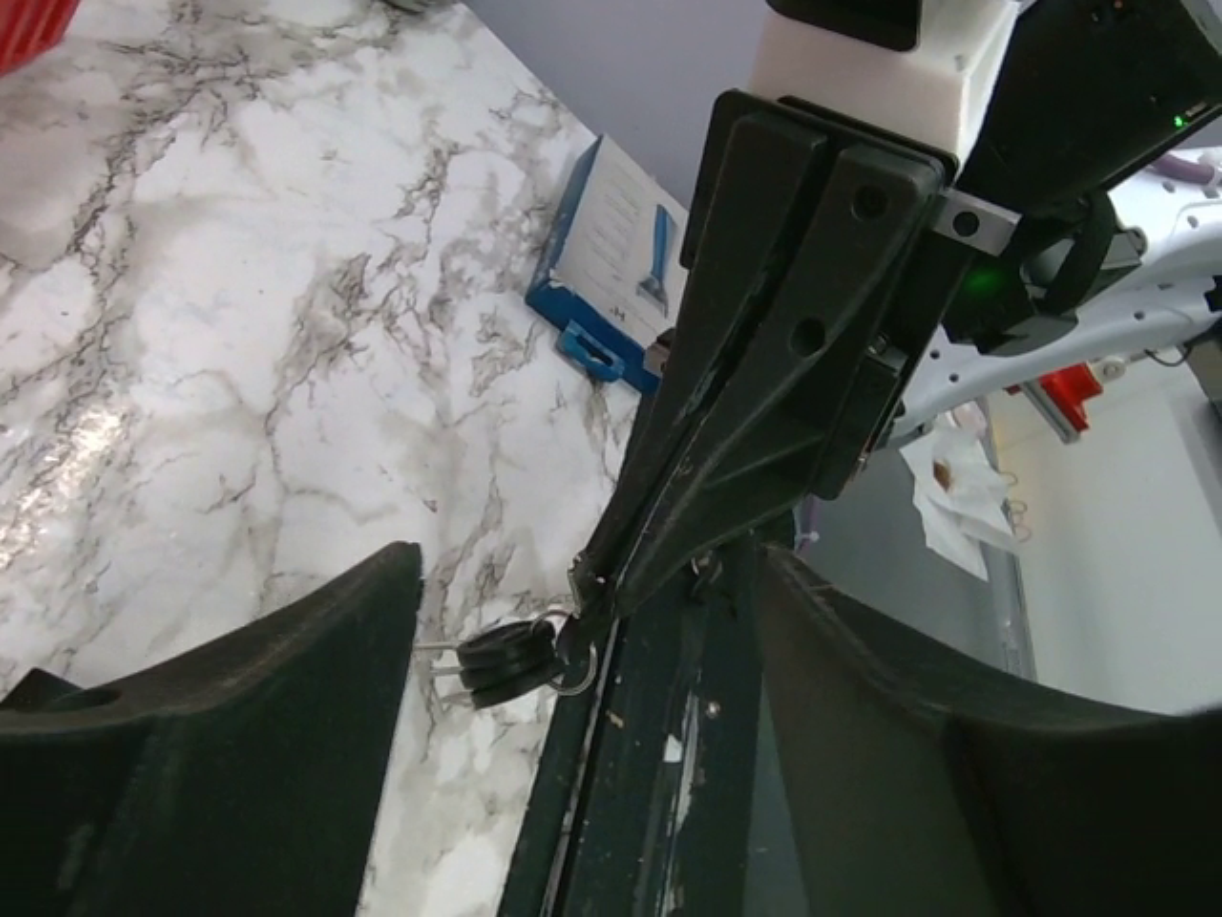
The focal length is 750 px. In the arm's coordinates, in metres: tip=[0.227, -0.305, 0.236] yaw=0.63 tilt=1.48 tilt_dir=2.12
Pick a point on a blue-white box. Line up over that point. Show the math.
Blue-white box: at (608, 277)
Going straight down, the gripper lands at: (235, 748)
Gap right in the picture ≈ 0.153 m
Gap up in the picture ≈ 0.335 m
Picture right, in the arm's axes = (cos(yaw), sin(yaw)) = (cos(0.63), sin(0.63)) = (0.808, 0.589)
Picture up, in the arm's axes = (-sin(yaw), cos(yaw)) = (-0.589, 0.808)
Move = gap right * picture right + gap up * picture up = 0.153 * (0.808, 0.589) + 0.335 * (-0.589, 0.808) = (-0.074, 0.361) m
New position = tip + move = (0.227, -0.305) + (-0.074, 0.361) = (0.153, 0.056) m
Length of the move = sqrt((-0.074)^2 + 0.361^2) = 0.369 m
Already lined up (within 0.02 m)? 0.369 >= 0.02, so no
